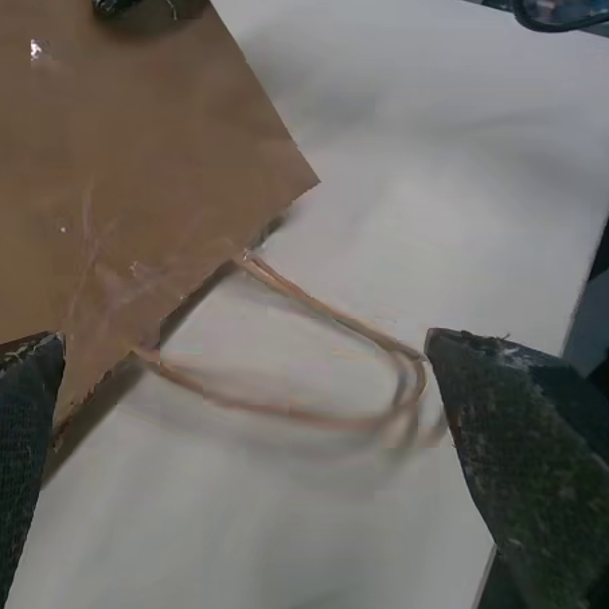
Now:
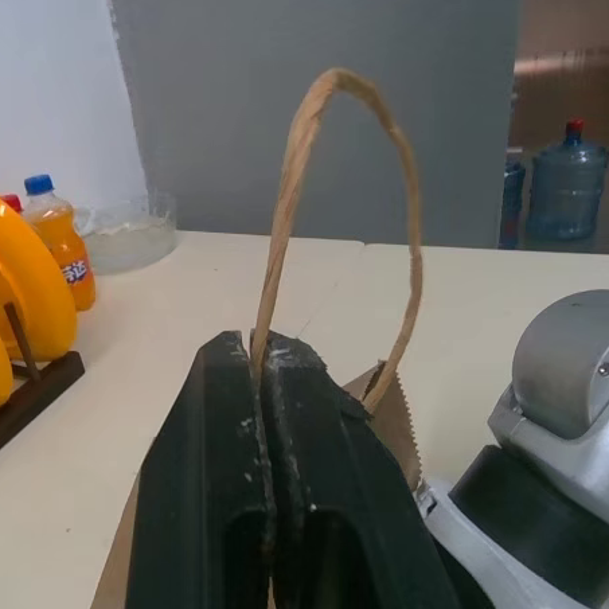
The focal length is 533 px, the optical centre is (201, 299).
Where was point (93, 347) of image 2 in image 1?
out of view
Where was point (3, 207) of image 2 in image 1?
out of view
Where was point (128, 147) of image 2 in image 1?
out of view
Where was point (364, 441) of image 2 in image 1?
on the gripper
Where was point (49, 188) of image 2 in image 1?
out of view
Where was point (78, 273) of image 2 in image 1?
out of view
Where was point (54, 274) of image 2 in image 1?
out of view
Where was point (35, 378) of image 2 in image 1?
out of view
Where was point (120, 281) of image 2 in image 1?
out of view
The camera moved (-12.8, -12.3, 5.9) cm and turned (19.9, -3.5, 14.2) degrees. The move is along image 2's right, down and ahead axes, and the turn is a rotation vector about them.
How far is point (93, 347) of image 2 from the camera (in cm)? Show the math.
In image 1: out of view, so can't triangulate
Depth ≈ 53.0 cm
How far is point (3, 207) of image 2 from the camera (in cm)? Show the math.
In image 1: out of view, so can't triangulate
Depth ≈ 38.6 cm
